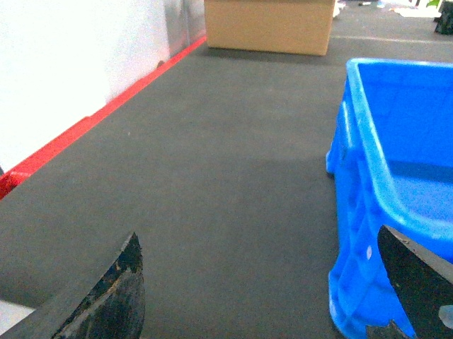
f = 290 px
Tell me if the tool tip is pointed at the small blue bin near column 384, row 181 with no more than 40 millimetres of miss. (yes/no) no
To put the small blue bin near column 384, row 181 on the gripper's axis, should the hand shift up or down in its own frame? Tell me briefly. You'd move down.
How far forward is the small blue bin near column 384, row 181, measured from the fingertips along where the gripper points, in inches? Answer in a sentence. For the fingertips to be even with the small blue bin near column 384, row 181, the arm must advance 3.7 inches.
